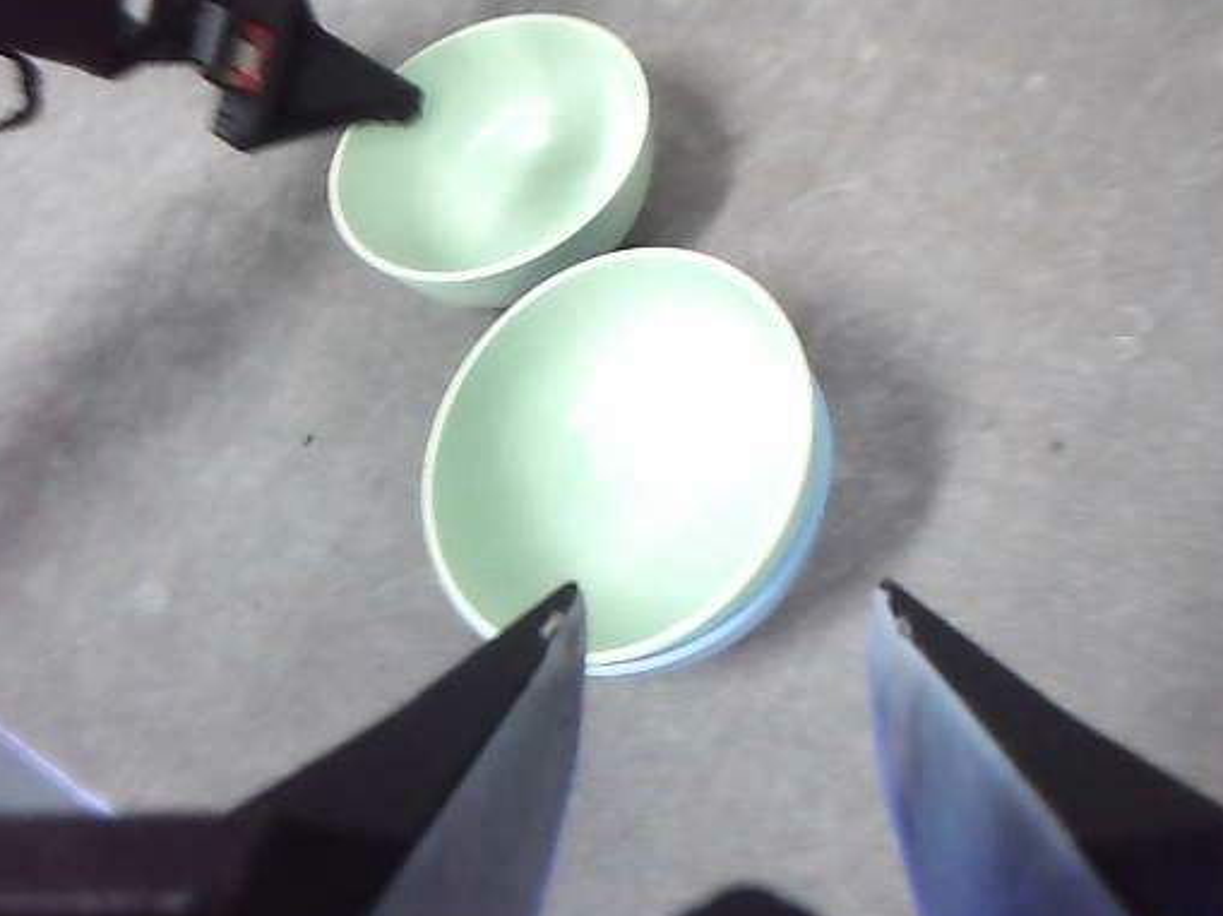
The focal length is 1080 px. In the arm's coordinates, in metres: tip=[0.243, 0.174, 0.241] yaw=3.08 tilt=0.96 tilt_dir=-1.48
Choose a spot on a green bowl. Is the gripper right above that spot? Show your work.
Green bowl: pixel (621, 438)
Going straight down, the gripper lands at: (882, 901)
Offset right in the image ≈ -0.083 m
Offset up in the image ≈ 0.155 m
Image right, in the arm's axes = (cos(yaw), sin(yaw)) = (cos(3.08), sin(3.08)) = (-0.998, 0.062)
Image up, in the arm's axes = (-sin(yaw), cos(yaw)) = (-0.062, -0.998)
Move = offset right * image right + offset up * image up = -0.083 * (-0.998, 0.062) + 0.155 * (-0.062, -0.998) = (0.073, -0.160) m
New position = tip + move = (0.243, 0.174) + (0.073, -0.160) = (0.316, 0.014) m
Distance to move = sqrt(0.073^2 + (-0.160)^2) = 0.176 m
Lined up (within 0.02 m)? 0.176 >= 0.02, so no
